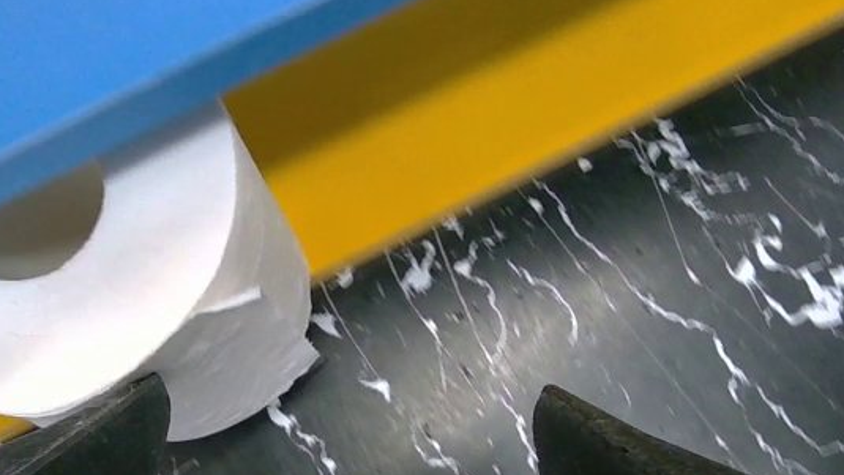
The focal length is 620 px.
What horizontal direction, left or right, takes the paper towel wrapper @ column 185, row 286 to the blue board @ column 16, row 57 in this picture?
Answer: left
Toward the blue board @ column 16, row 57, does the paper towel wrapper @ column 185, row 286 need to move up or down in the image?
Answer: up
